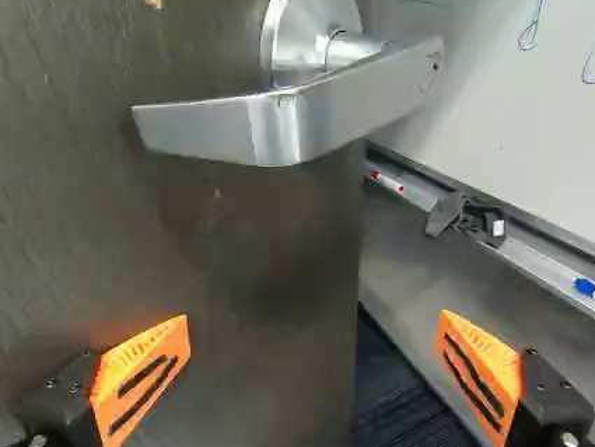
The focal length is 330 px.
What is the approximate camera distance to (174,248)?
158 mm

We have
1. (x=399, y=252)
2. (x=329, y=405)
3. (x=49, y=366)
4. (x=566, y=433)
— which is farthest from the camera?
(x=399, y=252)

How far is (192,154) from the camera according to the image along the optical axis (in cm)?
12.1

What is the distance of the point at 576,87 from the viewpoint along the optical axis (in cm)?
46.0

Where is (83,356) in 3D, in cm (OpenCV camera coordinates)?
(-8.5, 5.3, 13.0)

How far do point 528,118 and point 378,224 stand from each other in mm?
732

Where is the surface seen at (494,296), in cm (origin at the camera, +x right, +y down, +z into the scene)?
(49.4, 18.3, 81.0)

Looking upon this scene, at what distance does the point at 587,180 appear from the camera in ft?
1.547

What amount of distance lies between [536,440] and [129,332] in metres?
0.163

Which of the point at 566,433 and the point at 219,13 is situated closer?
the point at 566,433

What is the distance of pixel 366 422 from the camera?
971mm

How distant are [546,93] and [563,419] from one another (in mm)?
551

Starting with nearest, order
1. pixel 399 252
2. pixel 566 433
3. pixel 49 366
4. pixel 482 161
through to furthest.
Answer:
pixel 566 433
pixel 49 366
pixel 482 161
pixel 399 252

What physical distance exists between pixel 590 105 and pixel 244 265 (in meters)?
0.531

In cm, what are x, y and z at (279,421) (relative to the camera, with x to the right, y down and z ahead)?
(-1.7, 18.4, 29.8)

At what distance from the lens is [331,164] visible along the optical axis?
0.249m

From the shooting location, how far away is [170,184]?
14.8cm

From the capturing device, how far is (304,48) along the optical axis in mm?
176

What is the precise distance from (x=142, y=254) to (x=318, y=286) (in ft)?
0.559

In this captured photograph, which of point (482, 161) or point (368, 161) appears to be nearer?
point (482, 161)

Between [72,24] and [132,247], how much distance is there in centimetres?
7.9

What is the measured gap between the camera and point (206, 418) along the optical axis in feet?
0.696

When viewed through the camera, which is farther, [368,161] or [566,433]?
[368,161]
